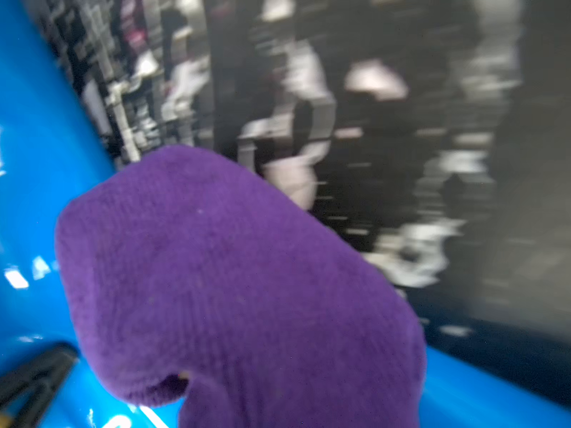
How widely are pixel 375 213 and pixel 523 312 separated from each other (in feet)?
0.150

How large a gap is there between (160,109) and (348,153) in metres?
0.070

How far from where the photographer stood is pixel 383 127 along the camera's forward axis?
66mm

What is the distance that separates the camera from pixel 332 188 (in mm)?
76

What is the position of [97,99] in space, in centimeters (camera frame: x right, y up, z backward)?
(-8.0, 4.5, -9.7)

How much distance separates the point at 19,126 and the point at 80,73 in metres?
0.033

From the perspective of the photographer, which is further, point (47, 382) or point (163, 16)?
point (47, 382)

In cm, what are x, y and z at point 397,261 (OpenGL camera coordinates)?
(3.5, -1.4, -7.7)

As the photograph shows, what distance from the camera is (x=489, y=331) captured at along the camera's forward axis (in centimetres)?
7.5

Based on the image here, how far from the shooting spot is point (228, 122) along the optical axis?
0.080m

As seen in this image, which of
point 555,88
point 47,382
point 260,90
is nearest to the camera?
point 555,88

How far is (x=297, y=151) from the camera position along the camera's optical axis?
0.076 meters

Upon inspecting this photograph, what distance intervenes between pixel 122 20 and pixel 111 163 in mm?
54

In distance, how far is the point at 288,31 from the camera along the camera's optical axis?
0.065m

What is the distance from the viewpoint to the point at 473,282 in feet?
0.235

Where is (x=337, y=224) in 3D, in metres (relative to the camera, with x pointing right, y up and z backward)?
(0.017, -0.003, -0.080)

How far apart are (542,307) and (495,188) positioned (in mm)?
34

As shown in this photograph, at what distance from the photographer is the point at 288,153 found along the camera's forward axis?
0.253 feet

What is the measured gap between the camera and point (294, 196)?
0.267 ft

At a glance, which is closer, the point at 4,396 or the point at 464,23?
the point at 464,23

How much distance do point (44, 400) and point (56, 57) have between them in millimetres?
141

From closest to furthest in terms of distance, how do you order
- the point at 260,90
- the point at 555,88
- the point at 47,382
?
the point at 555,88
the point at 260,90
the point at 47,382

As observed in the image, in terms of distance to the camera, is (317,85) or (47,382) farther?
(47,382)
